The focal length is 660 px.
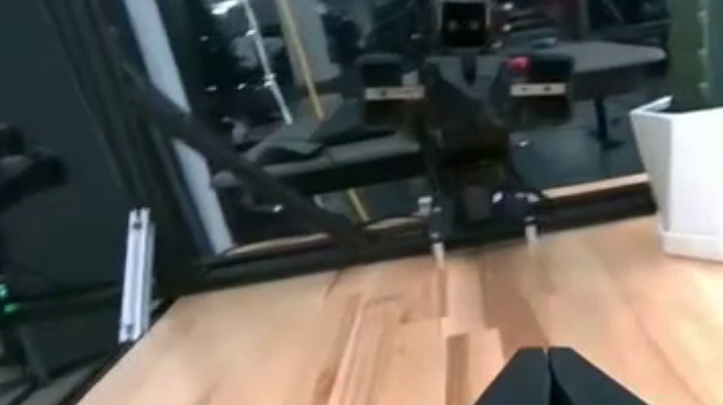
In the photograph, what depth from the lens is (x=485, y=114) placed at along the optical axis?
0.571 m

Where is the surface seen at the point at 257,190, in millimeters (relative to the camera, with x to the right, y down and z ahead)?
(-114, -12, 792)

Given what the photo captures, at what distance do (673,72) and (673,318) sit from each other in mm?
243

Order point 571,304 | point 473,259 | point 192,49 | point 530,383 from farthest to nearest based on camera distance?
point 192,49, point 473,259, point 571,304, point 530,383

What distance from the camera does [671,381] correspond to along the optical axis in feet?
1.305

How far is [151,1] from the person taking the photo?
3.896 metres

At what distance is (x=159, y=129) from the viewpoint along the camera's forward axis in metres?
0.785

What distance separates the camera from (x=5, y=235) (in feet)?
2.970

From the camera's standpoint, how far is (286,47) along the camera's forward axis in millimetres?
3954

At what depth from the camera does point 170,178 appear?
2.633 feet

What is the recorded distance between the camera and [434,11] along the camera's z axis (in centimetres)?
59.5

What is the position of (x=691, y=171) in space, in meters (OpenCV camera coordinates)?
(0.291, -0.029, 0.544)

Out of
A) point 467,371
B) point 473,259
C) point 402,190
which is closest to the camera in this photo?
point 467,371

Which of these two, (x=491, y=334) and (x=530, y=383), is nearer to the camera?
(x=530, y=383)

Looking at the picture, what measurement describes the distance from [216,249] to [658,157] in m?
0.537

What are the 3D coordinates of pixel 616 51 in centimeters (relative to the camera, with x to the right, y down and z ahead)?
(44.8, -26.8, 112.4)

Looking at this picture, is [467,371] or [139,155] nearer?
[467,371]

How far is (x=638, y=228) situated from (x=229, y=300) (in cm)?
45.9

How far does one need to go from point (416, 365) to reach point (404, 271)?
0.713 ft

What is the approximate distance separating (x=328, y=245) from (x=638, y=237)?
36.4cm

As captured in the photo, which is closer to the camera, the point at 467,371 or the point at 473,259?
the point at 467,371

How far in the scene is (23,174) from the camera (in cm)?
92.1

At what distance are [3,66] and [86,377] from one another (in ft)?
7.226
